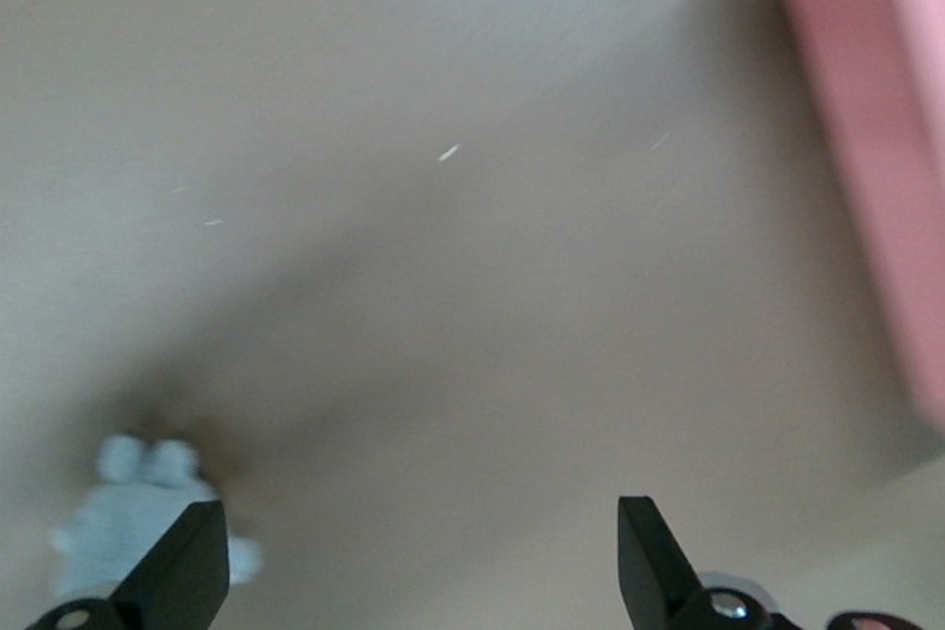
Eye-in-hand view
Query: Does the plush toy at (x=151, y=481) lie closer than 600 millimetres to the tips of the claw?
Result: Yep.
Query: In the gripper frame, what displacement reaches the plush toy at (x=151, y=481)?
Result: Left by 167 millimetres, down by 87 millimetres and forward by 205 millimetres.
